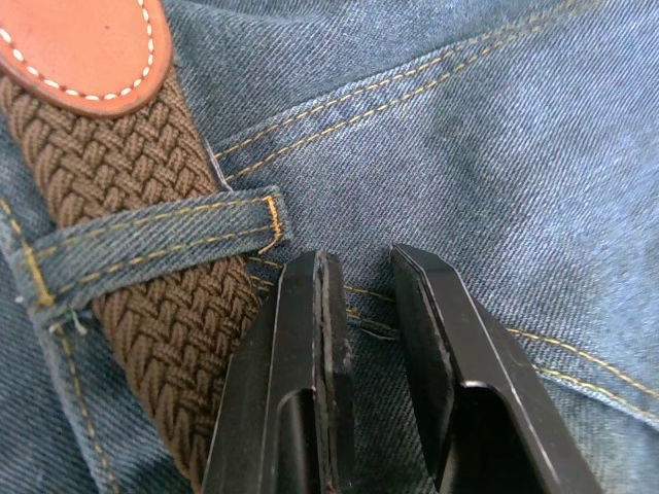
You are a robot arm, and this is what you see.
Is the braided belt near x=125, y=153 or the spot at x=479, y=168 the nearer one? braided belt near x=125, y=153
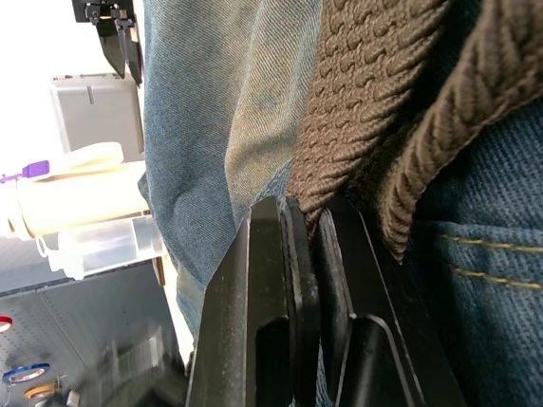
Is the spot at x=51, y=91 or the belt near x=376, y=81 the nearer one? belt near x=376, y=81
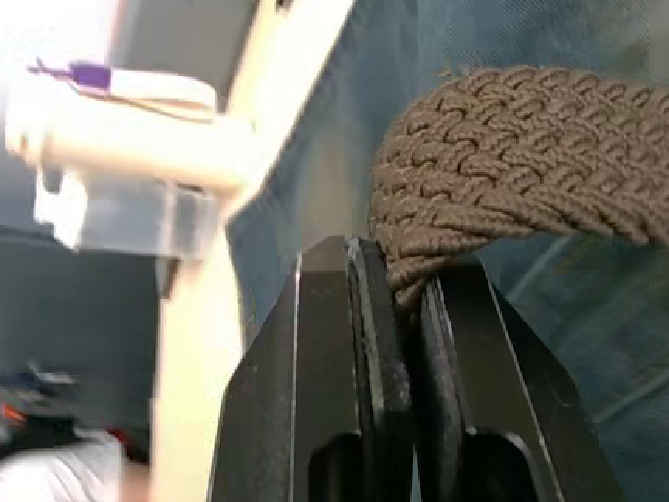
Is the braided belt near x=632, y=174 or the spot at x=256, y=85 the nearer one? braided belt near x=632, y=174
